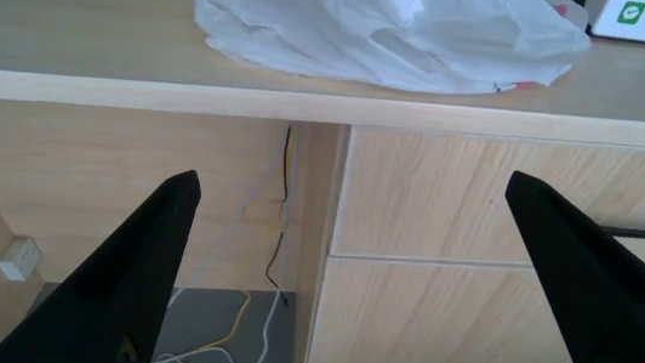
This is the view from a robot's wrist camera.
Say the depth of the surface at column 427, row 175. No need to be exact.
30 centimetres

Say the depth of the surface at column 273, row 200. No need to be exact.
92 centimetres

Say the depth of the surface at column 182, row 105. No need to be exact.
25 centimetres

Say the depth of the surface at column 466, row 308. No need to be exact.
40 centimetres

Say the depth of the surface at column 80, row 9. No need to be exact.
31 centimetres

Say the depth of the surface at column 102, row 129. No need to be exact.
79 centimetres

I want to know how far the surface at column 335, row 293 is from the camera. No need to be exact.
37 centimetres

